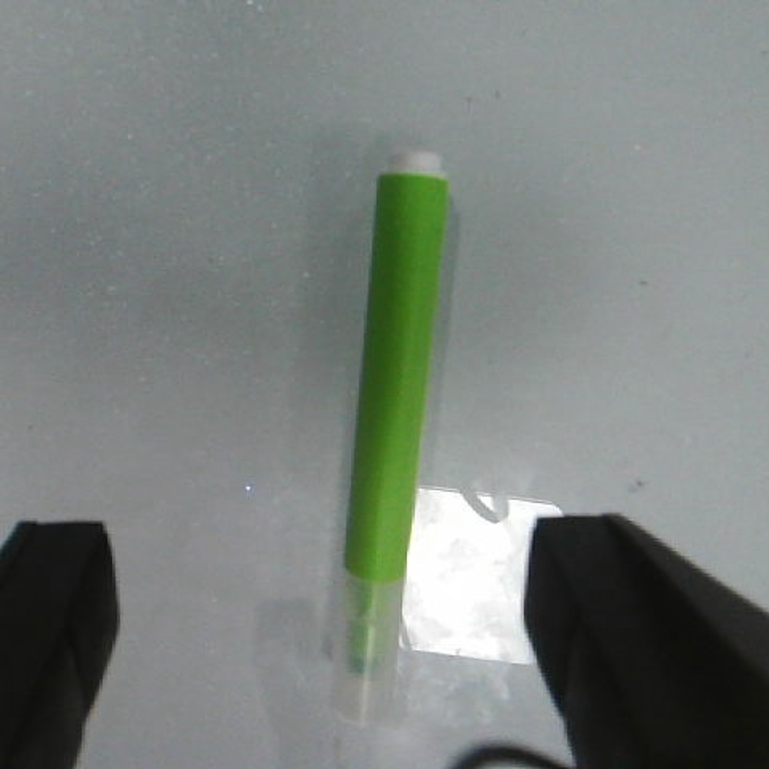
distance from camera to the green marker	17 cm
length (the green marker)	14 cm
